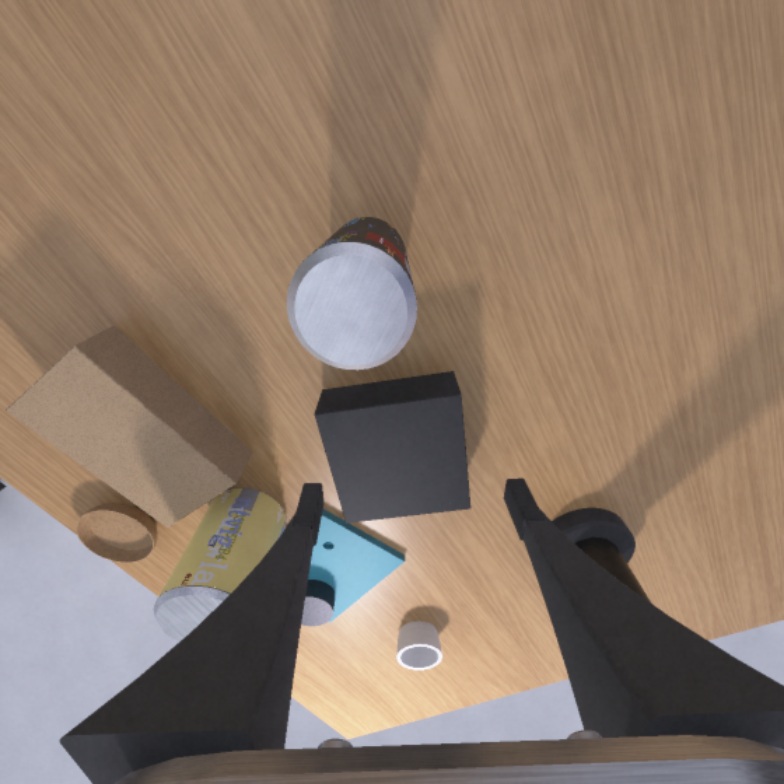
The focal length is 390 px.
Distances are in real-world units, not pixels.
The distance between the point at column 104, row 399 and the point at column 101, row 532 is 20.0 centimetres.
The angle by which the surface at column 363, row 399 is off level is 90 deg.
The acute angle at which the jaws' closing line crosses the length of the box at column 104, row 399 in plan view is 55 deg.
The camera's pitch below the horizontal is 62 deg.
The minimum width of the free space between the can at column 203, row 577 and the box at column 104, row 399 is 1.5 centimetres.
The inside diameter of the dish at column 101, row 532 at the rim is 7.0 centimetres.
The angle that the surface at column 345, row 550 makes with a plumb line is 90 deg.
